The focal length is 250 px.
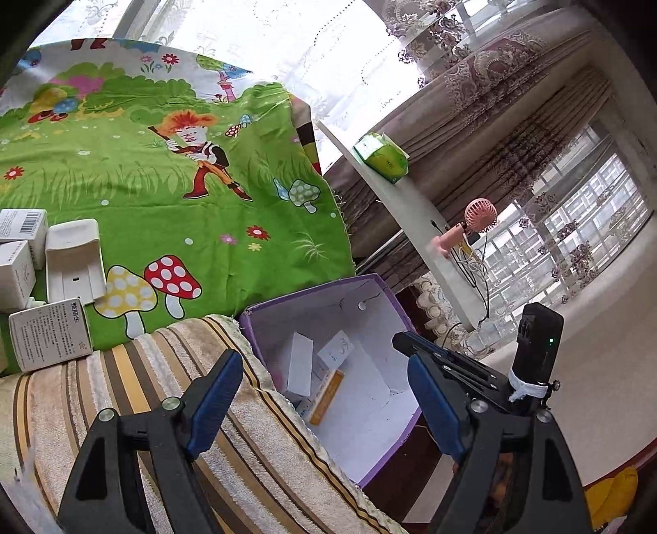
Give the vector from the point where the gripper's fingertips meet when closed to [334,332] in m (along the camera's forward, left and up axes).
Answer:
(0.352, -0.019, -0.059)

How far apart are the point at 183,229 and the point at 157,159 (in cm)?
15.1

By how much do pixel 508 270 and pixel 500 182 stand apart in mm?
656

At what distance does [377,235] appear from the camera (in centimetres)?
134.6

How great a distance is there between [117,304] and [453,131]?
3.965 feet

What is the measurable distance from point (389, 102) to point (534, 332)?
3.157 feet

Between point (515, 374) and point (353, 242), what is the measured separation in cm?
129.6

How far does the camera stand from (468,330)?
0.462 metres

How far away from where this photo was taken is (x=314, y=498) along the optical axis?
0.366 feet

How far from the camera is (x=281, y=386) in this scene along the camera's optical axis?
294mm

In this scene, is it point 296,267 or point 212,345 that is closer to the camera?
point 212,345

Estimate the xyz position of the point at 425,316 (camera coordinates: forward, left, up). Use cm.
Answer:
(165.5, -70.4, -22.8)

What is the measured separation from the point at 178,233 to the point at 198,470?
249mm

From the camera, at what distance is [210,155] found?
0.372 meters

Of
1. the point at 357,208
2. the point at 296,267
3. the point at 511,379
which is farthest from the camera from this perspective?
the point at 357,208

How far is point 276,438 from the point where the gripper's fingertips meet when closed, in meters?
0.067

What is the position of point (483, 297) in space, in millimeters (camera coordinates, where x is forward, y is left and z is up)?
(754, -555, -47)

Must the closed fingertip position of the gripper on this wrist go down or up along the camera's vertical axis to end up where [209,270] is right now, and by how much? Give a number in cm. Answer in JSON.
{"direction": "up", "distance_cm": 4.9}

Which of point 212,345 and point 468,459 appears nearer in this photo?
point 468,459

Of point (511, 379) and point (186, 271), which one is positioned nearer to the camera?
point (511, 379)

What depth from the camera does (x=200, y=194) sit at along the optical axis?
309mm

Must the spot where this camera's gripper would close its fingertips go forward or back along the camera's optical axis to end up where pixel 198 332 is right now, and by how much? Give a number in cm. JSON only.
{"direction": "forward", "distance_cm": 4.4}

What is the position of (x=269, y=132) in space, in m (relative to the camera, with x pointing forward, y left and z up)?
(0.417, 0.104, 0.292)

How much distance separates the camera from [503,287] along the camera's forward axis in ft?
4.693

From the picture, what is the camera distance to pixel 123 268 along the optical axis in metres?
0.190

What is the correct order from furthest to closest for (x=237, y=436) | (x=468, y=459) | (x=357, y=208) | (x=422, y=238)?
(x=357, y=208) > (x=422, y=238) > (x=237, y=436) > (x=468, y=459)

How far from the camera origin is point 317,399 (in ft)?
1.129
